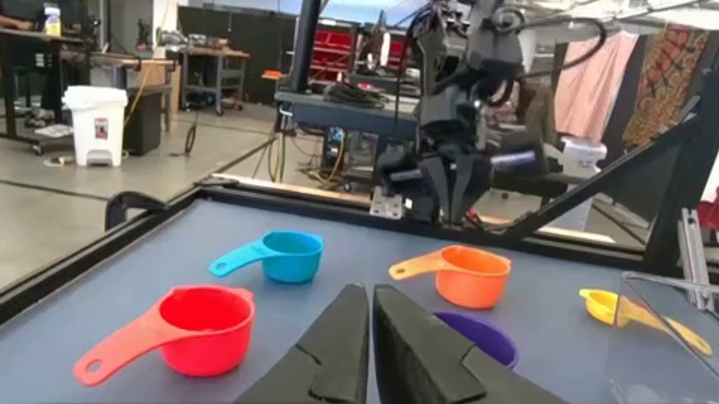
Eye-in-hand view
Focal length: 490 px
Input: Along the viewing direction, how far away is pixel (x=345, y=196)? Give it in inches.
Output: 34.9 in.
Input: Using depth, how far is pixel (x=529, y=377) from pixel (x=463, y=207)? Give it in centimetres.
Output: 18.9 cm.
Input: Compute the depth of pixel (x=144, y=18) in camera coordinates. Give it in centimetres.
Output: 495.1 cm.
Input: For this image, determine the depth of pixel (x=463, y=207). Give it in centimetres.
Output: 54.2 cm.
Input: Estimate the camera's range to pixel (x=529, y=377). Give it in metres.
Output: 0.434 m.
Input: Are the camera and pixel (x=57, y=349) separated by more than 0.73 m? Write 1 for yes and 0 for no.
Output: 0
